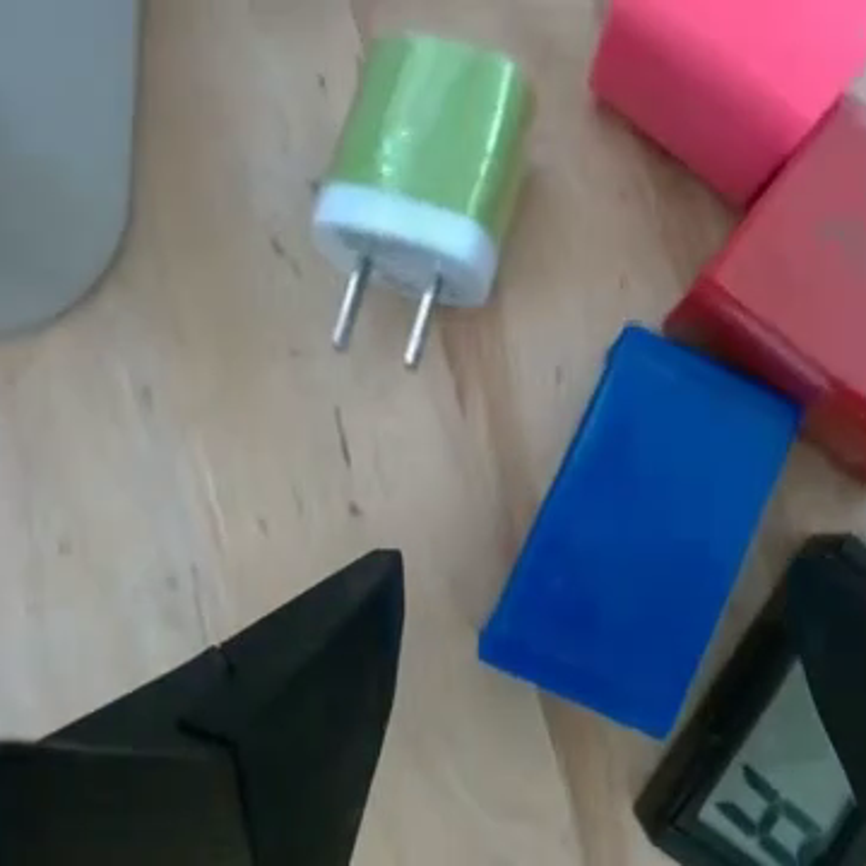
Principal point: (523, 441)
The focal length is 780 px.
1. What would the coordinates of the display be in the camera's reference frame (x right, y up, z backward), in centimetres?
3.9, -6.1, -12.9
2. Using camera axes x right, y up, z backward, what displacement in centimetres would take the gripper's fingertips to the green plug?
-2.5, 6.2, -1.1
